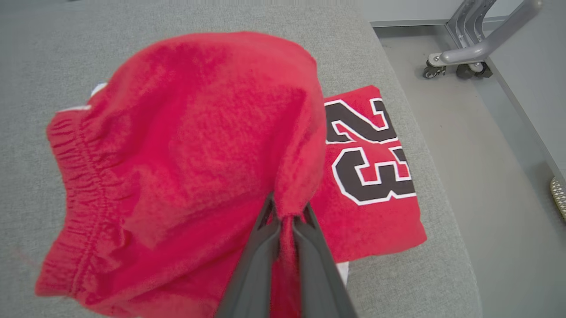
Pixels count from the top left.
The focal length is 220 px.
> Camera-to-pixel (89, 63) range (millimetres)? Answer in a sentence.
Relative to the camera, pixel (89, 63) sits at a depth of 216mm.
> What's the as-the-crow-flies distance from pixel (89, 63) to pixel (399, 100) (millimetres)? Tell me briefly.
As the crow flies, pixel (89, 63) to pixel (399, 100) is 323mm.
> Depth order question: does pixel (370, 283) come after pixel (75, 93) going away from the camera? Reply YES or NO.
NO
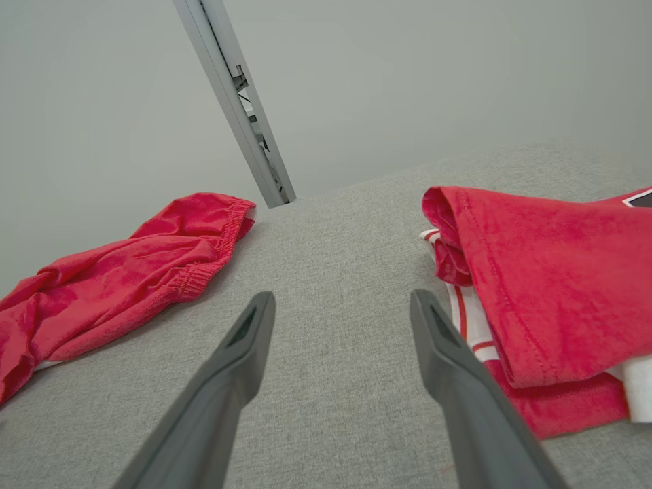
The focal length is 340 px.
> Camera-to-shorts located at (107, 291) range (millimetres)? Answer in a sentence.
Relative to the camera, the shorts located at (107, 291) sit at a depth of 290mm.
> What's the as-the-crow-flies distance from pixel (104, 22) to the shorts located at (107, 291) (millimetres)? Answer in a sentence.
As the crow flies, pixel (104, 22) to the shorts located at (107, 291) is 498mm.
> Depth order question: does pixel (441, 456) come after pixel (104, 22) going away from the camera? Reply YES or NO.
NO
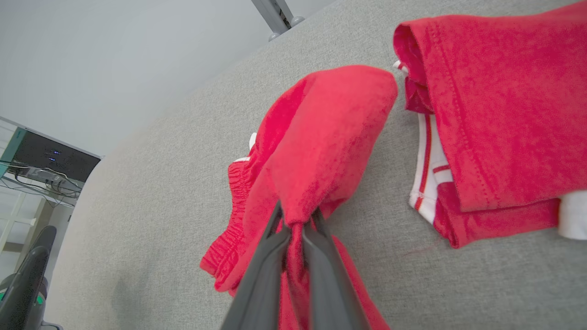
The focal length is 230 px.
> Camera-to-pixel (405, 73) range (millimetres)? Answer in a sentence.
Relative to the camera, pixel (405, 73) sits at a depth of 185mm.
> What's the as-the-crow-flies distance from pixel (209, 220) to pixel (482, 300) (millimetres)? Tell me briefly.
As the crow flies, pixel (209, 220) to pixel (482, 300) is 243mm.
> Depth order question: does pixel (209, 220) come after pixel (98, 35) going away from the camera? Reply YES or NO.
NO
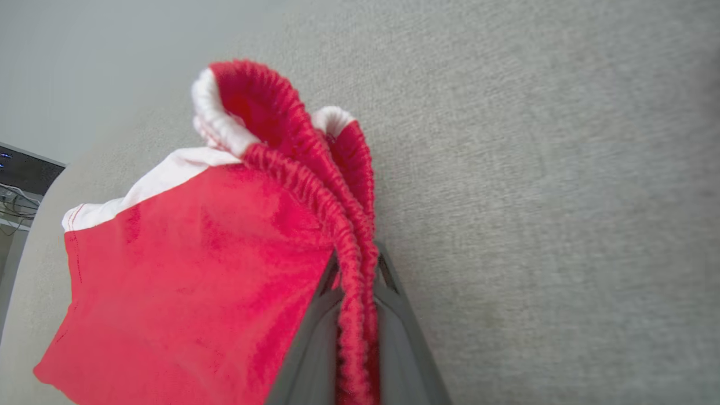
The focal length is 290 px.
> Camera-to-pixel (120, 355) range (millimetres)? Answer in a sentence.
Relative to the camera, pixel (120, 355) sits at a depth of 175mm.
> What's the as-the-crow-flies distance from pixel (600, 287) to pixel (505, 201) (millimetres)? Tell me briefly.
As the crow flies, pixel (600, 287) to pixel (505, 201) is 43mm.
> Depth order question: does pixel (600, 287) come after pixel (505, 201) going away from the camera? Reply YES or NO.
NO
